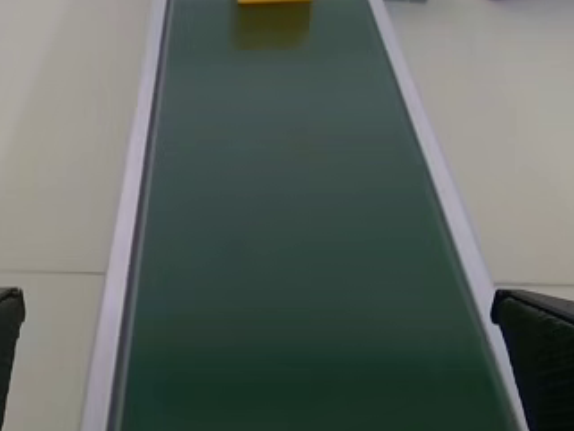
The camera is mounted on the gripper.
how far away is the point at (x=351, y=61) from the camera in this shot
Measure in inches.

~9.6in.

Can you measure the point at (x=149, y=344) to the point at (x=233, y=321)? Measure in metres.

~0.018m.

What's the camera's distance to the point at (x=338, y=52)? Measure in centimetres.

~24.9cm.

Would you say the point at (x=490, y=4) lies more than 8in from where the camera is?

Yes.

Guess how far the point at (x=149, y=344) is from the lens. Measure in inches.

~5.5in.

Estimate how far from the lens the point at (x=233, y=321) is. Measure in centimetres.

~14.4cm.

